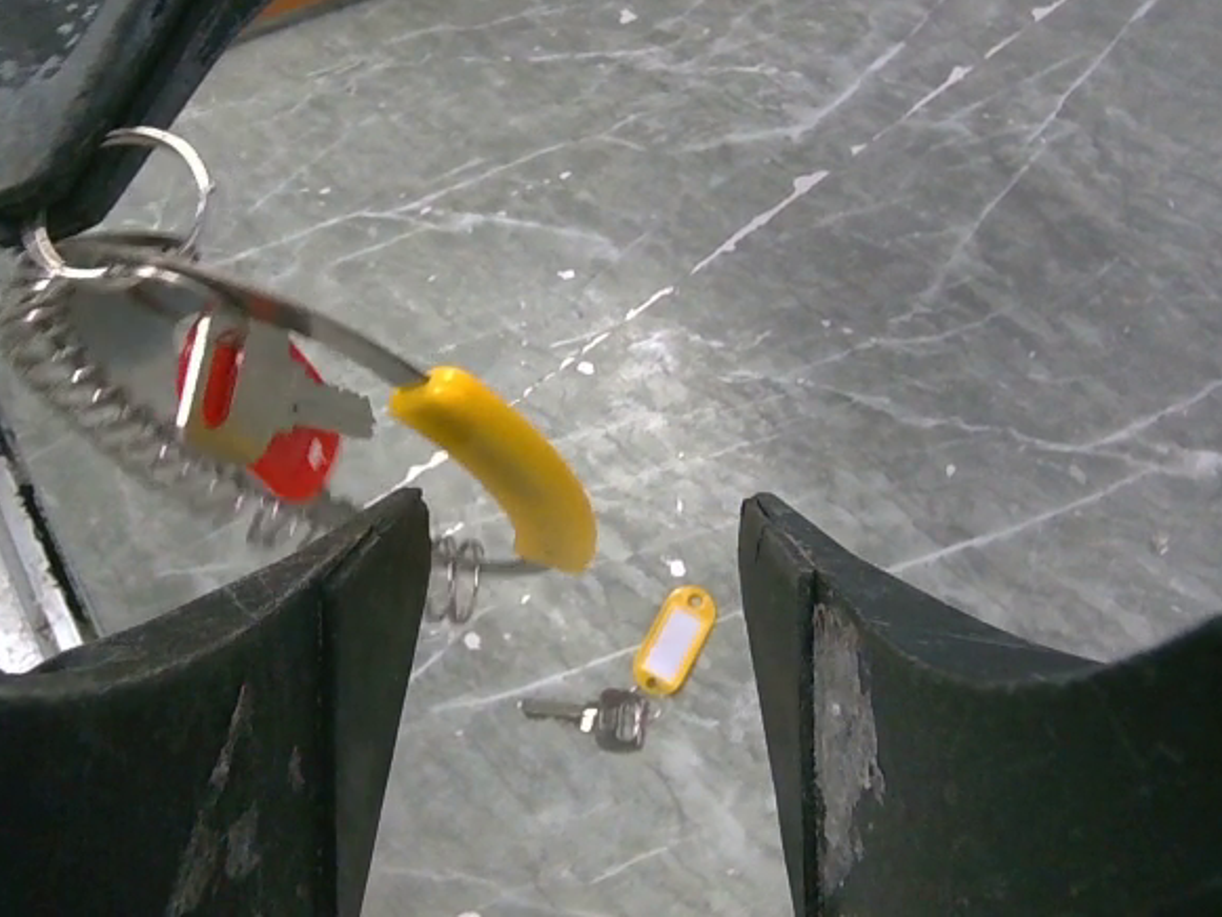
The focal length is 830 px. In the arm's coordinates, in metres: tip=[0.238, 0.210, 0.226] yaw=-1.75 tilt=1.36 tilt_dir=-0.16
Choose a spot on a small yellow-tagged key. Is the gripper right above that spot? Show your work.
Small yellow-tagged key: pixel (600, 714)
Going straight down, the gripper lands at: (667, 688)
Offset right in the image ≈ -0.028 m
Offset up in the image ≈ -0.009 m
Image right, in the arm's axes = (cos(yaw), sin(yaw)) = (cos(-1.75), sin(-1.75)) = (-0.178, -0.984)
Image up, in the arm's axes = (-sin(yaw), cos(yaw)) = (0.984, -0.178)
Move = offset right × image right + offset up × image up = -0.028 × (-0.178, -0.984) + (-0.009) × (0.984, -0.178) = (-0.004, 0.029) m
Target = tip + move = (0.238, 0.210) + (-0.004, 0.029) = (0.234, 0.239) m
Distance to move = √((-0.004)² + 0.029²) = 0.029 m
Lined up (within 0.02 m)? 0.029 ≥ 0.02, so no
